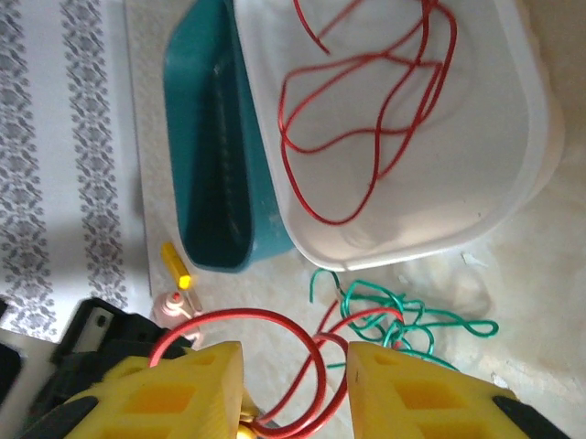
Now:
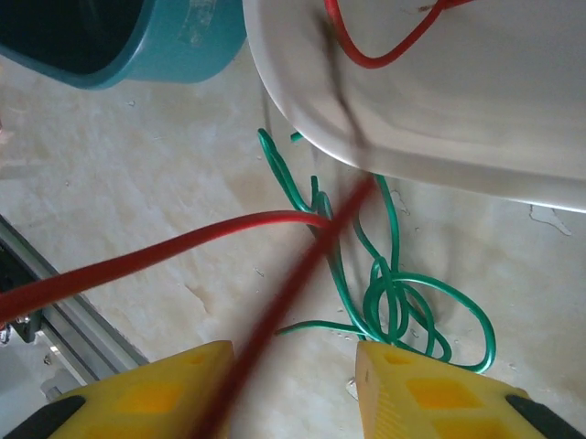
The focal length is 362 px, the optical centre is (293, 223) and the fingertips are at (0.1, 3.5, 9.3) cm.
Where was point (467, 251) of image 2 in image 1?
[445, 294]
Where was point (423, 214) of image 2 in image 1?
[417, 280]
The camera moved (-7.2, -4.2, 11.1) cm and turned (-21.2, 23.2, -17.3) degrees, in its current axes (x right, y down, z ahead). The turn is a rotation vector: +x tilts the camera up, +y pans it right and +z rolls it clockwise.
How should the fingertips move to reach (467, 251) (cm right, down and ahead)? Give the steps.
Same point in image 1: (445, 294)
Lens distortion: small
Corrected for the turn = (445, 294) rotated by (21.2, -23.2, 17.3) degrees = (284, 176)
Disparity in x = 284 - 467 = -183 px
Pixels from centre = 284 - 293 = -9 px
Depth = (focal length × move right - pixels from centre × move ahead) / disparity = (362 × (-7.2) - (-9) × 11.1) / (-183) = (-2606.4 - (-99.9)) / (-183) = -2506.5 / (-183) = 13.7 cm
Right of the camera = (x - centre x) × depth / focal length = (467 - 293) × 13.7 / 362 = 6.6 cm
Down from the camera = (y - centre y) × depth / focal length = (251 - 223) × 13.7 / 362 = 1.1 cm
Offset = (right, down, depth) - fingertips = (6.6, 1.1, 13.7) - (0.1, 3.5, 9.3) = (6.5, -2.4, 4.4) cm
If I closed now, would that point be between the fingertips? no
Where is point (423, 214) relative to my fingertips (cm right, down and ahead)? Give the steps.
Same point in image 1: (417, 280)
Lens distortion: small
Corrected for the turn = (417, 280) rotated by (21.2, -23.2, 17.3) degrees = (265, 156)
Disparity in x = 265 - 423 = -158 px
Pixels from centre = 265 - 293 = -28 px
Depth = (focal length × move right - pixels from centre × move ahead) / disparity = (362 × (-7.2) - (-28) × 11.1) / (-158) = (-2606.4 - (-310.8)) / (-158) = -2295.6 / (-158) = 14.5 cm
Right of the camera = (x - centre x) × depth / focal length = (423 - 293) × 14.5 / 362 = 5.2 cm
Down from the camera = (y - centre y) × depth / focal length = (214 - 223) × 14.5 / 362 = -0.4 cm
Offset = (right, down, depth) - fingertips = (5.2, -0.4, 14.5) - (0.1, 3.5, 9.3) = (5.1, -3.9, 5.2) cm
If I closed now, would that point be between the fingertips? no
